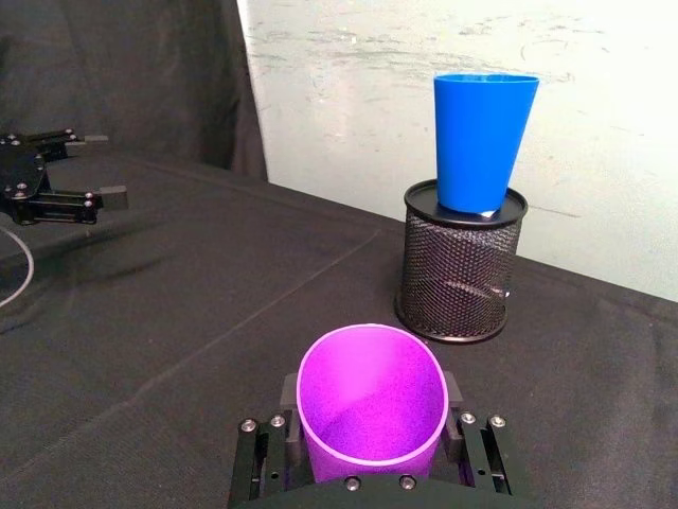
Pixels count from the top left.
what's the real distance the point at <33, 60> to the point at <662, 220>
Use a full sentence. Taking depth into account, the point at <33, 60> and the point at <662, 220> are 38.7 inches apart.
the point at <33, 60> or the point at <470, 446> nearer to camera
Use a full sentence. From the camera's viewpoint, the closer of the point at <33, 60> and the point at <470, 446> is the point at <470, 446>.
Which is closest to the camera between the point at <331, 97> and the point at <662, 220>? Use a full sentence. Out of the point at <331, 97> and the point at <662, 220>, closest to the camera is the point at <662, 220>.
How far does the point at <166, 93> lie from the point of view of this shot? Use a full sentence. The estimated depth of the point at <166, 93> from the camera is 33.1 inches.
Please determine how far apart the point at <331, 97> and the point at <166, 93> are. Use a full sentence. A straight line from the point at <331, 97> to the point at <166, 93> would be 13.1 inches long.
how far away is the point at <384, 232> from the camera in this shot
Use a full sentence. The point at <384, 232> lies at roughly 18.7 inches from the camera.
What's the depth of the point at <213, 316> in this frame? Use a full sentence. The distance from the camera to the point at <213, 316> comes out to 13.4 inches.
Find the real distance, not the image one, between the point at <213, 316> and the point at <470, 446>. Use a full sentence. A string stretched from the point at <213, 316> to the point at <470, 446> would measure 10.0 inches.
